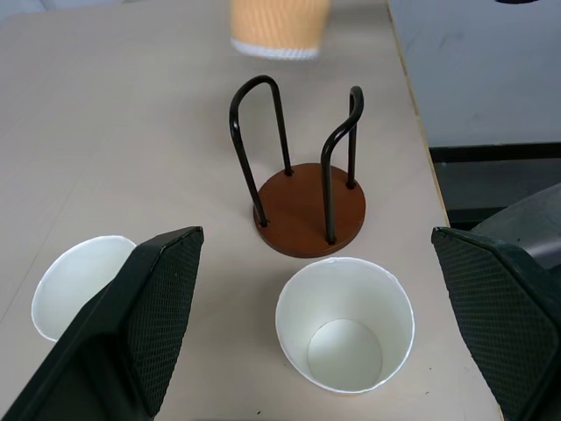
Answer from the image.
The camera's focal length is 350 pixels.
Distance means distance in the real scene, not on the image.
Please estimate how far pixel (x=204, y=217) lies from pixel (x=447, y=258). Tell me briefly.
Around 27 cm.
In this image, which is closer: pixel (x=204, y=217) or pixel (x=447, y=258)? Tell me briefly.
Looks like pixel (x=447, y=258).
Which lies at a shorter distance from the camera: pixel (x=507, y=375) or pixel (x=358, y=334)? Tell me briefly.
Should be pixel (x=507, y=375).
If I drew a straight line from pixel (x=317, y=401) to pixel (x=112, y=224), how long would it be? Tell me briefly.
Looks like 26 cm.
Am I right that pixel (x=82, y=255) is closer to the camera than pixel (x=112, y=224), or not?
yes
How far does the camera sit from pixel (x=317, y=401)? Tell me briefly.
Somewhere near 24 cm.
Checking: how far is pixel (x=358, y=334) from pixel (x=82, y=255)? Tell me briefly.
Close to 21 cm.
